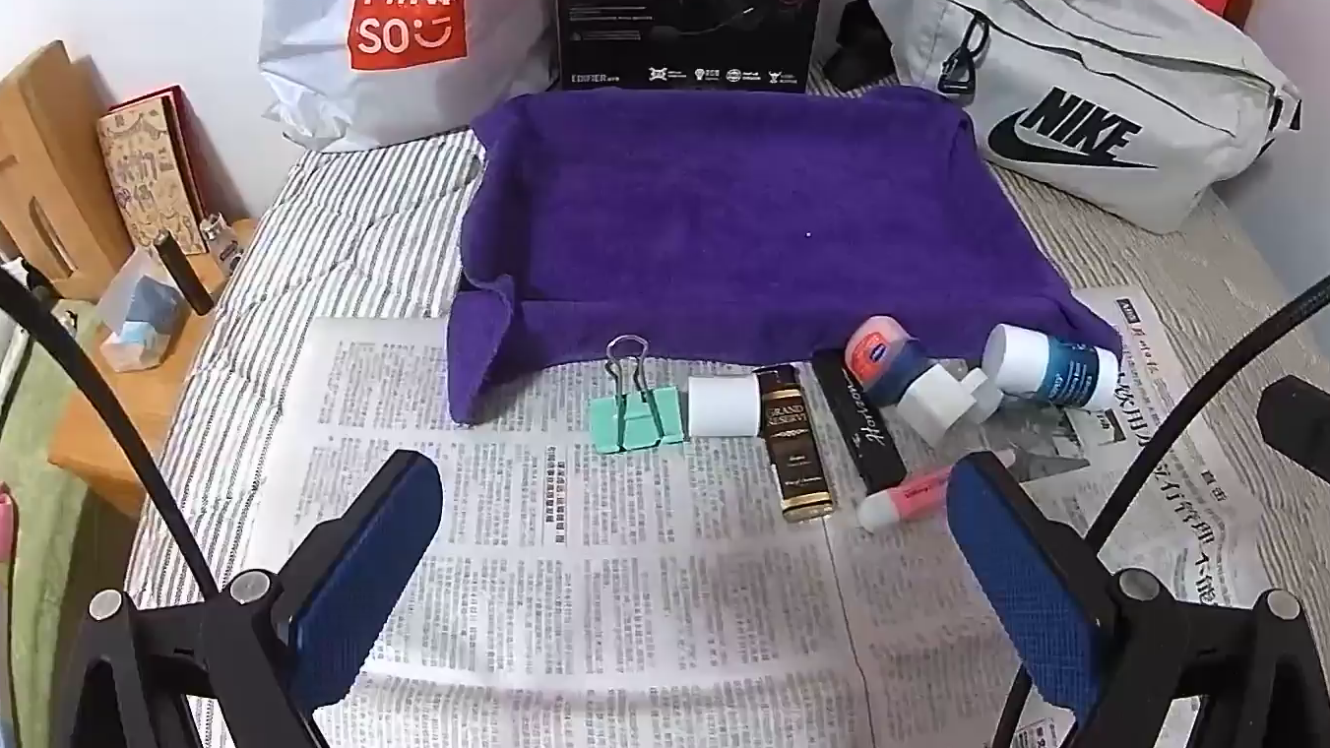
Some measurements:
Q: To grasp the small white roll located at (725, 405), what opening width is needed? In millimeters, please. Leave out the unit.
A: 31
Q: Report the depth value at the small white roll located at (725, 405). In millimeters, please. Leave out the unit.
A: 261
